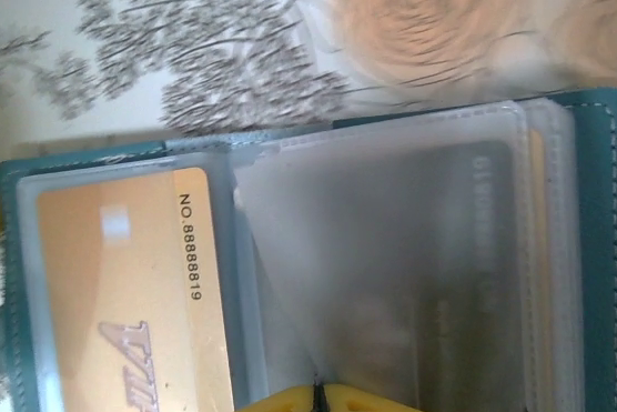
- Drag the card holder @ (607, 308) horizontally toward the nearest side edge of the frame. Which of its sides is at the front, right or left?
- Right.
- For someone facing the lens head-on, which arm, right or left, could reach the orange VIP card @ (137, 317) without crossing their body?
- Right.
